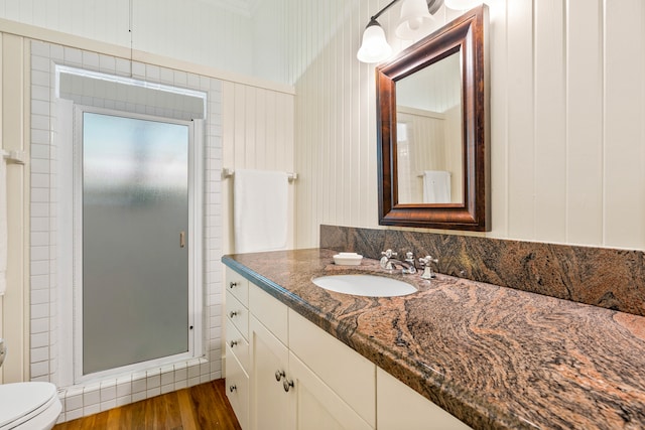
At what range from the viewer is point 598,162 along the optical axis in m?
0.75

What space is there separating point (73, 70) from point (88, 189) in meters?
0.67

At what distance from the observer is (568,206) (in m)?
0.81

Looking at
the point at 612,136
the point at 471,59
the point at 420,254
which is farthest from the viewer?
the point at 420,254

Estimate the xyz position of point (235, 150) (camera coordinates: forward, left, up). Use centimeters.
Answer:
(211, 61, 45)

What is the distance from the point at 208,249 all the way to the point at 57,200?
83 centimetres

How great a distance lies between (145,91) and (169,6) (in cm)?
125

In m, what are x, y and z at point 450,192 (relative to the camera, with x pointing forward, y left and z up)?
(1.12, -0.47, 0.08)

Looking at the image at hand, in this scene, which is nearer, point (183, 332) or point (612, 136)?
point (612, 136)

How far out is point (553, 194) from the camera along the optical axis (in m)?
0.84

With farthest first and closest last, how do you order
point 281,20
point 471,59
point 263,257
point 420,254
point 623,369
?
point 281,20
point 263,257
point 420,254
point 471,59
point 623,369

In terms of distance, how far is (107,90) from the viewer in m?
1.81

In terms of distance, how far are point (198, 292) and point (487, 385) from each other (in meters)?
1.96

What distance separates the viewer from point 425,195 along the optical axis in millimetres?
1227

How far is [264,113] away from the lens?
2.21 meters

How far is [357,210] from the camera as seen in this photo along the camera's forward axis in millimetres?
1641

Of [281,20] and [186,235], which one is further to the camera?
[281,20]

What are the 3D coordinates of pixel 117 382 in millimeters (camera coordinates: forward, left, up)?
(1746, 1185, -967)

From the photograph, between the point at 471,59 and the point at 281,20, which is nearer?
the point at 471,59

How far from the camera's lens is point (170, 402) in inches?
70.2

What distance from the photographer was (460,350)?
51 centimetres

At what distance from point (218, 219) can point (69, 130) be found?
95 cm

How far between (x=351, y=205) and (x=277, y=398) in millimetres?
995
